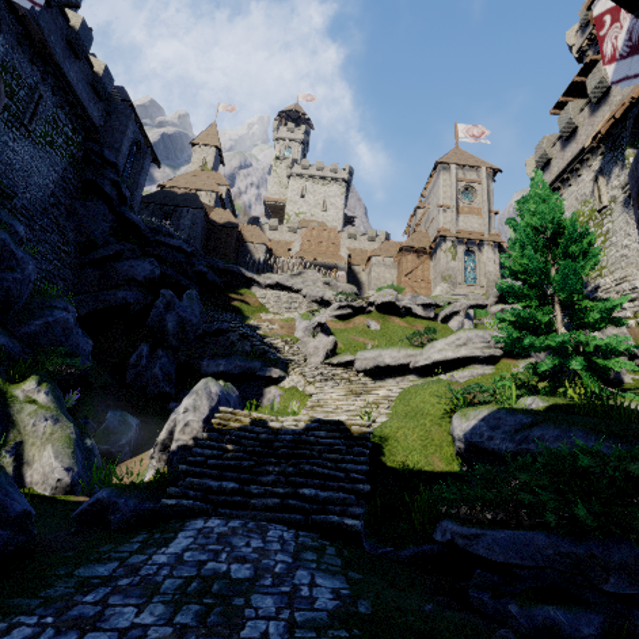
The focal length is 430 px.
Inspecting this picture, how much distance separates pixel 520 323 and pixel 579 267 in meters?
2.28

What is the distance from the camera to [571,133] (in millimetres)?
25598

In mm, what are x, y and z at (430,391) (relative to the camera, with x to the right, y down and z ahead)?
(3778, 2397, 14566)

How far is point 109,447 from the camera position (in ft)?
50.0

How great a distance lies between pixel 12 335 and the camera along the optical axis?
15.7 meters

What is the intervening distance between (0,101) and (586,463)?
5.92 metres

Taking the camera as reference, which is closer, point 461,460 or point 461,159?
point 461,460

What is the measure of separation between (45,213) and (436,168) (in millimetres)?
37817

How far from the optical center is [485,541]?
5625 millimetres

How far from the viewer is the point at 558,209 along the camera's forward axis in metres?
14.0

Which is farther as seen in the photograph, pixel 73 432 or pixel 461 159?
pixel 461 159

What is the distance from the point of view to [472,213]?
4396cm

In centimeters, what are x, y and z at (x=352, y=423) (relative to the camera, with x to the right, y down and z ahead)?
(87, 266, 1123)

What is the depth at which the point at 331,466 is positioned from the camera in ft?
30.7

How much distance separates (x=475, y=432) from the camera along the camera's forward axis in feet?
32.9

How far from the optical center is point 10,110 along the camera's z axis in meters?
20.7

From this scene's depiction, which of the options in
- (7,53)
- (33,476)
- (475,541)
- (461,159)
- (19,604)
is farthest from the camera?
(461,159)

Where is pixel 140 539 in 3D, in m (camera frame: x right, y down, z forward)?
(-2.54, 3.13, 6.51)

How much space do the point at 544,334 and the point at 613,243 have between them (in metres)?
13.2

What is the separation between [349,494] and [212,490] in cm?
262

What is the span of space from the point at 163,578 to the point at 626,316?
2176 centimetres

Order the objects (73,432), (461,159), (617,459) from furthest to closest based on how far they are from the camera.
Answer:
(461,159)
(73,432)
(617,459)

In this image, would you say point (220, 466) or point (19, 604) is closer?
point (19, 604)
